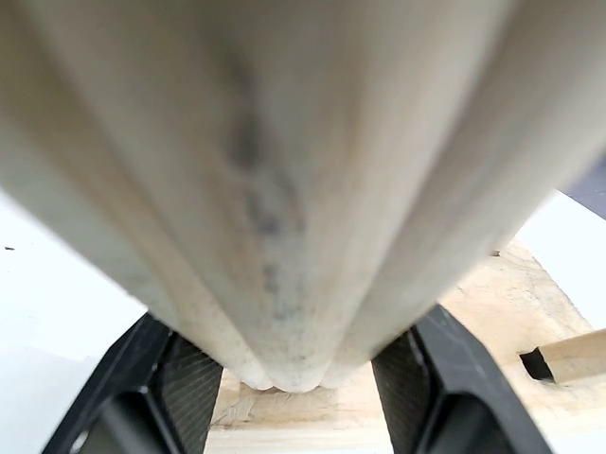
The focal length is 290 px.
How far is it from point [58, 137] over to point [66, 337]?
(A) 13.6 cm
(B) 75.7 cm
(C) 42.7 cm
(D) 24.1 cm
(A)

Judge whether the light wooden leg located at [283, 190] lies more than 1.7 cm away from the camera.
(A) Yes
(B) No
(A)

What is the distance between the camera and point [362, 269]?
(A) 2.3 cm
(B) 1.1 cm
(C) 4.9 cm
(C)

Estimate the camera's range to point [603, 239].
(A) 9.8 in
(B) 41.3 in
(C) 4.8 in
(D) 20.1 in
(A)

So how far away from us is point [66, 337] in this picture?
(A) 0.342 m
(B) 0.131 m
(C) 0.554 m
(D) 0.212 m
(B)

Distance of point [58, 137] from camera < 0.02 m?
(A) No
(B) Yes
(A)

